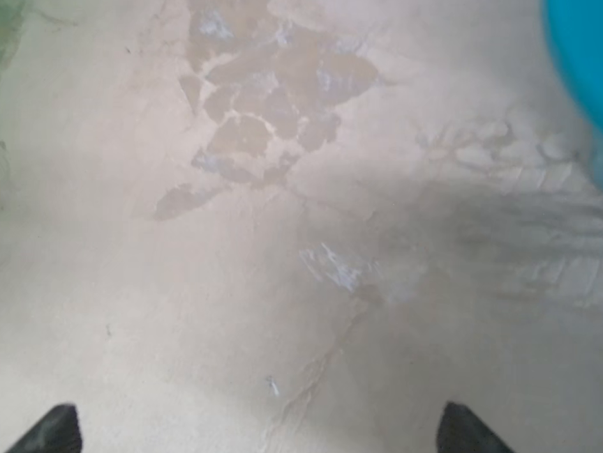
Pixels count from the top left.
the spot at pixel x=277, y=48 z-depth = 20.1 cm.
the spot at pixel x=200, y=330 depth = 17.8 cm.
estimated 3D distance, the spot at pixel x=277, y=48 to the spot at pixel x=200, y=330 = 12.6 cm.
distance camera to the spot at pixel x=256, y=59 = 20.2 cm.
